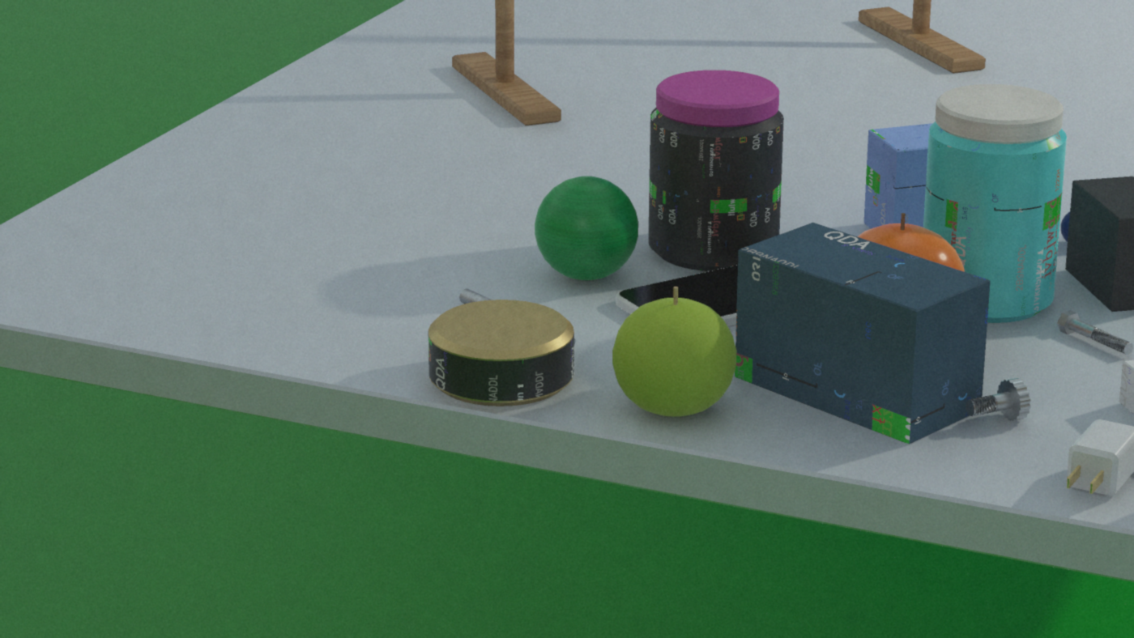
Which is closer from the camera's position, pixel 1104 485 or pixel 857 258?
pixel 1104 485

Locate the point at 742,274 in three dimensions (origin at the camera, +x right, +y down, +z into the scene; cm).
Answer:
(10.1, -2.6, 153.0)

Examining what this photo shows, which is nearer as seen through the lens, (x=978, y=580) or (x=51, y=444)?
(x=978, y=580)

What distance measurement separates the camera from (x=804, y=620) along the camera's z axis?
254.0 centimetres

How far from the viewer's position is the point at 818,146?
1952 mm

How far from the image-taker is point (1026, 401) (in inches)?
58.69

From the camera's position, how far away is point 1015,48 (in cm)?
218.8

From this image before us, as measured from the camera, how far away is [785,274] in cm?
150.6

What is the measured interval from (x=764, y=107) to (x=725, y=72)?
64mm

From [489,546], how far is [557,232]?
1.056 metres

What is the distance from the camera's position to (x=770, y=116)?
169.2 cm

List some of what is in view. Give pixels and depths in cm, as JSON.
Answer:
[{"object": "jar", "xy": [714, 167], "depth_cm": 168.3}]

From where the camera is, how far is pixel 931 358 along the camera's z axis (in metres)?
1.464

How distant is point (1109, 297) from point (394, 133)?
58.1 cm

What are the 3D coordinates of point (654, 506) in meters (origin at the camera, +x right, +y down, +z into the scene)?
(0.092, 0.196, 2.766)

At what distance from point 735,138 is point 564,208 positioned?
117mm

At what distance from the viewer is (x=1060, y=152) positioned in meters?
1.609

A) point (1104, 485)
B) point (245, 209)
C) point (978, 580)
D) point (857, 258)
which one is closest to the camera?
point (1104, 485)
